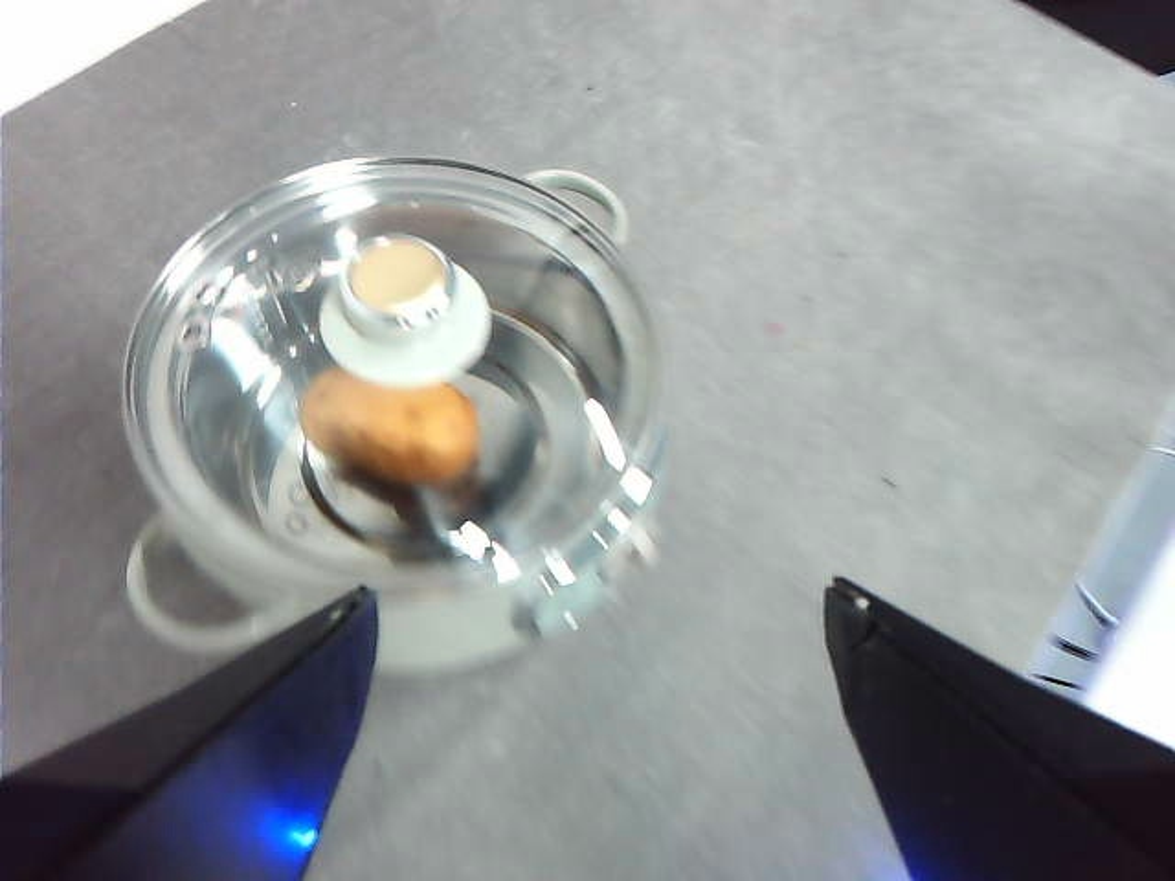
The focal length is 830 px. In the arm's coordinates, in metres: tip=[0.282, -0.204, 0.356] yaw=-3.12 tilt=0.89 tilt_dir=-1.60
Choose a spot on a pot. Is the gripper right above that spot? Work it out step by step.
Pot: pixel (395, 413)
Spot straight below the gripper: (565, 835)
Gap right in the image ≈ -0.086 m
Gap up in the image ≈ 0.175 m
Image right, in the arm's axes = (cos(yaw), sin(yaw)) = (cos(-3.12), sin(-3.12)) = (-1.000, -0.022)
Image up, in the arm's axes = (-sin(yaw), cos(yaw)) = (0.022, -1.000)
Move = gap right × image right + gap up × image up = -0.086 × (-1.000, -0.022) + 0.175 × (0.022, -1.000) = (0.090, -0.173) m
Goal = tip + move = (0.282, -0.204) + (0.090, -0.173) = (0.372, -0.377) m
Length of the move = √(0.090² + (-0.173)²) = 0.195 m
Lined up (within 0.02 m)? 0.195 ≥ 0.02, so no
